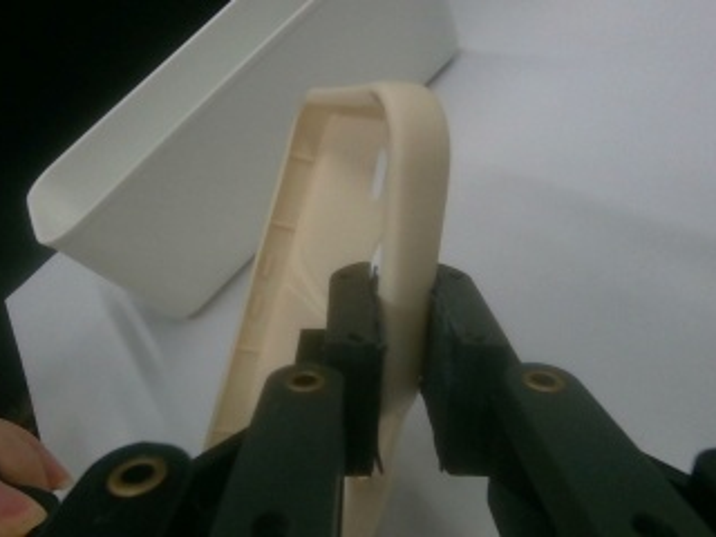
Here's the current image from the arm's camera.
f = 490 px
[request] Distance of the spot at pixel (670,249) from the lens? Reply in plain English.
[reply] The spot at pixel (670,249) has a depth from the camera of 188 mm.
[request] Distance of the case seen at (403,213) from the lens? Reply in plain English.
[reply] The case seen at (403,213) has a depth from the camera of 85 mm.
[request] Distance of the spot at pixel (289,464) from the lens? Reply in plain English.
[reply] The spot at pixel (289,464) has a depth from the camera of 53 mm.
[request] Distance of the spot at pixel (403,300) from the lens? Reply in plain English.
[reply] The spot at pixel (403,300) has a depth from the camera of 89 mm.
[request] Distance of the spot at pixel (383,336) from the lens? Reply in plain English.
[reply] The spot at pixel (383,336) has a depth from the camera of 87 mm.
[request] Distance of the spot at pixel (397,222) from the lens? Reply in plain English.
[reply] The spot at pixel (397,222) has a depth from the camera of 85 mm.
